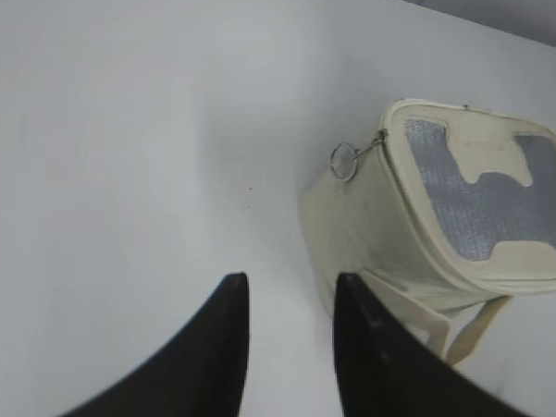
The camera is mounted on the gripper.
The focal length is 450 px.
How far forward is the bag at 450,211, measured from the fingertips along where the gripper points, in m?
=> roughly 0.179 m
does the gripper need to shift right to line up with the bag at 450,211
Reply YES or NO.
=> YES
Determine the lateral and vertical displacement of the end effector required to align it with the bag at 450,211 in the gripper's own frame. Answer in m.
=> right by 0.107 m, then down by 0.053 m
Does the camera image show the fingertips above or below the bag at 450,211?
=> below
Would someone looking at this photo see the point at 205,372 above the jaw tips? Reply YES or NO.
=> NO
